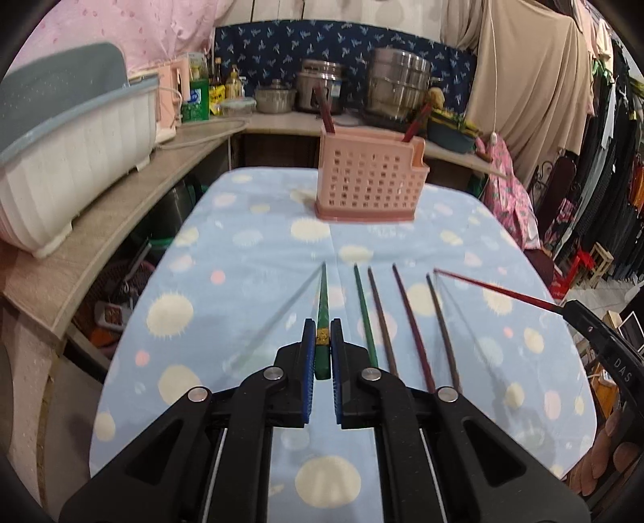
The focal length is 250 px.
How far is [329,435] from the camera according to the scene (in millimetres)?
177

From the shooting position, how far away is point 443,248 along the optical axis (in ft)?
1.270

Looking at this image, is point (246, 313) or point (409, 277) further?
point (409, 277)

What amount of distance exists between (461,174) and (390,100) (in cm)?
44.3

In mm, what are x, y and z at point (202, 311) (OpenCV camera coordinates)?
(-138, 59, 256)

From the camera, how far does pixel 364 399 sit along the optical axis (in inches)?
2.68

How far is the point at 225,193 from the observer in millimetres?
450

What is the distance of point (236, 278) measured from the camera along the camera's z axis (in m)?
0.298

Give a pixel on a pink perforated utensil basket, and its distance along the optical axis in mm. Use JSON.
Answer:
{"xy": [368, 185], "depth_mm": 375}

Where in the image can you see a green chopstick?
[322,306]

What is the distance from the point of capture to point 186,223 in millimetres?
373

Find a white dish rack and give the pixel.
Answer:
(69,161)

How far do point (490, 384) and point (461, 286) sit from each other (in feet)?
0.506

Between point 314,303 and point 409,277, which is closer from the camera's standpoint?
point 314,303

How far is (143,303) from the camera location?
249 mm

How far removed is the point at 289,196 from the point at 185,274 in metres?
0.248

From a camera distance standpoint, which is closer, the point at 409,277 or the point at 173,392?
the point at 173,392

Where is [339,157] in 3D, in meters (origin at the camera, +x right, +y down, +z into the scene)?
(0.025, -0.152, 0.340)

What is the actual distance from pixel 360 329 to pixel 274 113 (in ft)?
3.258

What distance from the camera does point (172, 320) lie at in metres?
0.240
